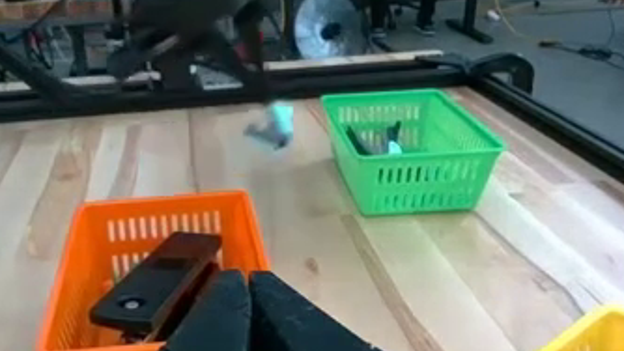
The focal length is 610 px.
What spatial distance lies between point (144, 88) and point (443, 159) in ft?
1.337

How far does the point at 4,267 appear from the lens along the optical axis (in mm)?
403

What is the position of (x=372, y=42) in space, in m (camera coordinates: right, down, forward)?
(0.316, -0.737, 3.522)

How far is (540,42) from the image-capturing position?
12.055 feet

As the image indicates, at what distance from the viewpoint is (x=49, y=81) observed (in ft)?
2.265

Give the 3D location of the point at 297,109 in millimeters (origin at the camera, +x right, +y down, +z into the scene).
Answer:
(-19, -76, 711)

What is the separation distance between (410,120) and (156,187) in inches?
9.81

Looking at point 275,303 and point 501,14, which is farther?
point 501,14

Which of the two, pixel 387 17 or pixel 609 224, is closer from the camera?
pixel 609 224

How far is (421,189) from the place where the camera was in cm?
48.3

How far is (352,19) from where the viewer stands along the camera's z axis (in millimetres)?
3344

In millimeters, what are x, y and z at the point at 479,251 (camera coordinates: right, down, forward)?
(113, 53, 445)

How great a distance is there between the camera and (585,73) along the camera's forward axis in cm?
324.1

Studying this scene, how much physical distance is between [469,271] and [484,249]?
32 mm

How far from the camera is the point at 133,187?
1.720ft

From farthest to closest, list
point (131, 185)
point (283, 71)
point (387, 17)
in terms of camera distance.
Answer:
point (387, 17) > point (283, 71) > point (131, 185)

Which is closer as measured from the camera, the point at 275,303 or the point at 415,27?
the point at 275,303

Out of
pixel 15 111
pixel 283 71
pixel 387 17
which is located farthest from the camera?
pixel 387 17

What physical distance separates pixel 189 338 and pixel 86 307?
263mm

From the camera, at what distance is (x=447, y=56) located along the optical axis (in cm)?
84.2

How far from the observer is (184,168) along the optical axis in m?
0.560

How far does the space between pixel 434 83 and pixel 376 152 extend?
0.247 m

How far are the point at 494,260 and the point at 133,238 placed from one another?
0.796 ft
